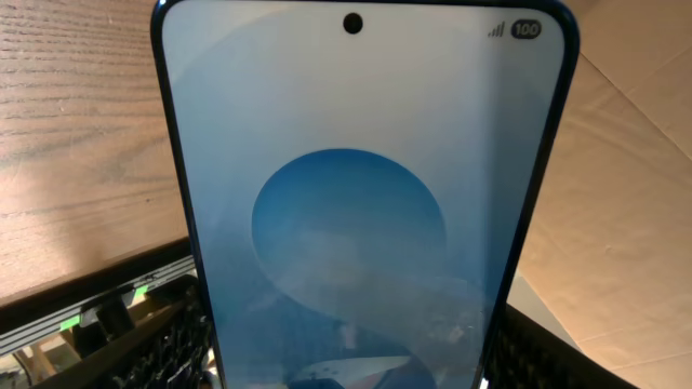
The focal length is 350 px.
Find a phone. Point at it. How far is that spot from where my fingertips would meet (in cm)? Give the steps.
Where the fingertips would meet: at (344, 319), depth ≈ 9.5 cm
Phone: at (363, 112), depth ≈ 6.5 cm
Ahead = object depth - fingertip depth = 6.5 - 9.5 = -3.0 cm
Right of the fingertips ≈ 0.4 cm
Down from the fingertips ≈ -4.9 cm
Straight-line distance = √(ahead² + right² + down²) = √((-3.0)² + 0.4² + (-4.9)²) = 5.8 cm
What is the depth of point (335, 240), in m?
0.08
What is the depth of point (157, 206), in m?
0.30
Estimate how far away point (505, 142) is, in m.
0.07
